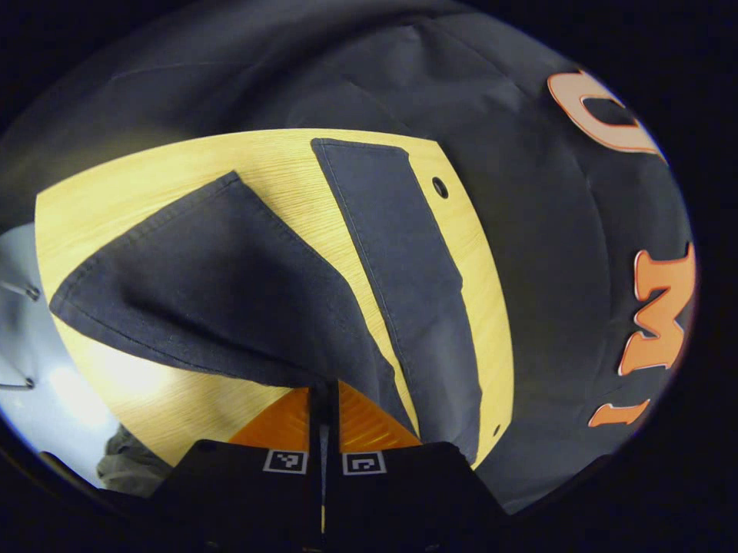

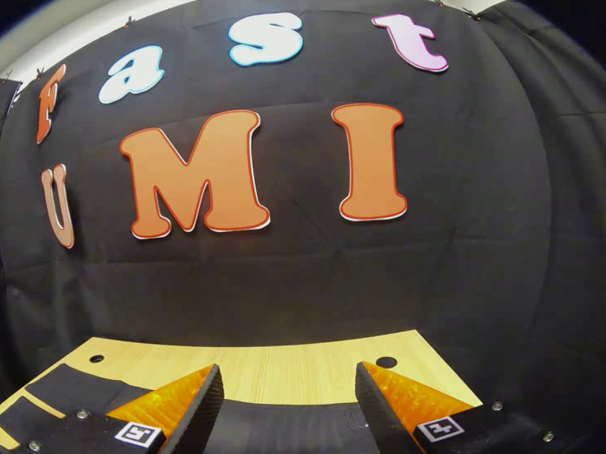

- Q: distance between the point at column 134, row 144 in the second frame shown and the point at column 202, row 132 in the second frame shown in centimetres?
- About 17.8 centimetres.
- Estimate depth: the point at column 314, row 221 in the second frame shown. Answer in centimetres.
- About 57.4 centimetres.
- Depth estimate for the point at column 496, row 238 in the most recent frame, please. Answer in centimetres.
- About 55.9 centimetres.
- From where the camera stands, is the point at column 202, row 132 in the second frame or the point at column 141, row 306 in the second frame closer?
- The point at column 202, row 132 in the second frame.
